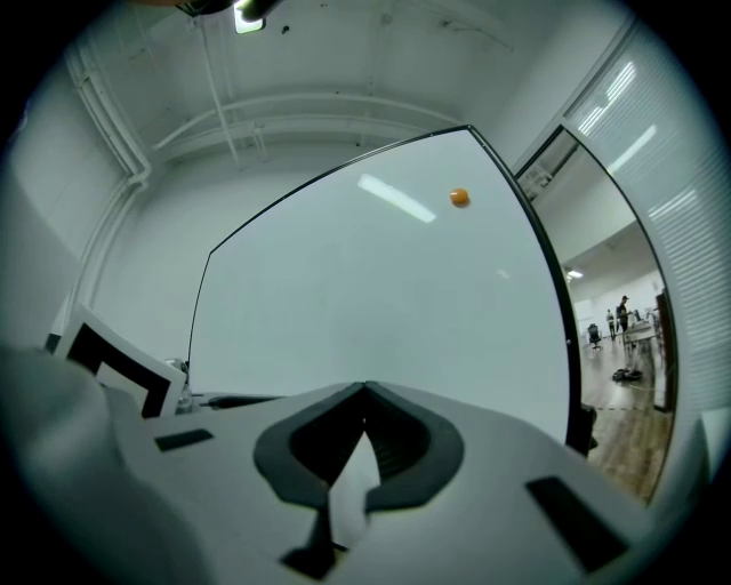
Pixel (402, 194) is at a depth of 290 mm.
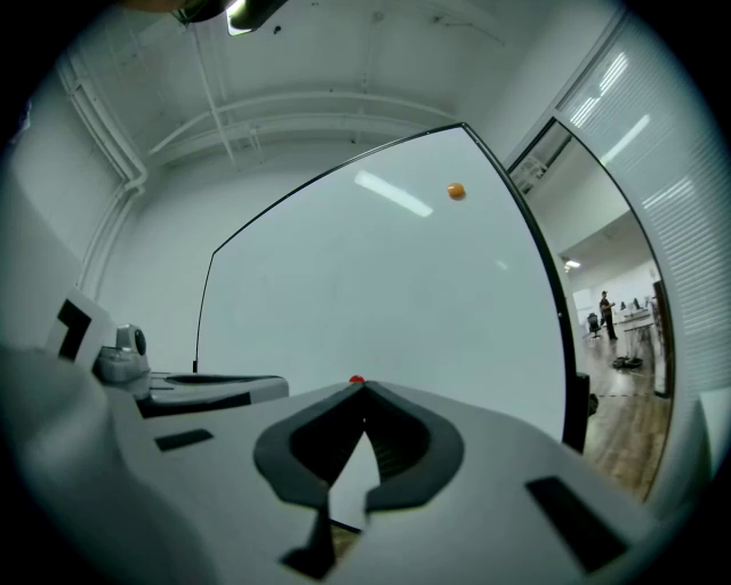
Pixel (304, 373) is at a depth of 302 mm.
